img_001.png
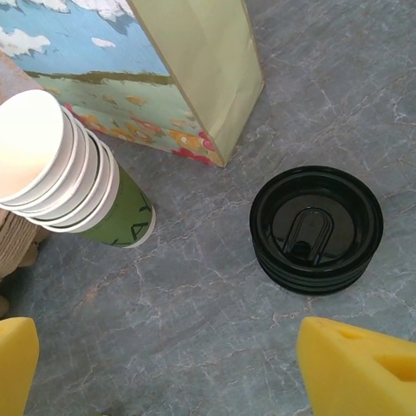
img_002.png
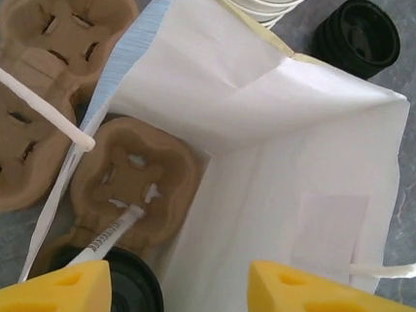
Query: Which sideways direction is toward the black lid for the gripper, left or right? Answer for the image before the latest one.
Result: Right.
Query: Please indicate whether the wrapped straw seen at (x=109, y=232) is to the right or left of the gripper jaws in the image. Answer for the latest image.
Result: Left.
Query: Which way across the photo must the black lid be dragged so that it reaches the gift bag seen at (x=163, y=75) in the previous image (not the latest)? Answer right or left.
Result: Left.
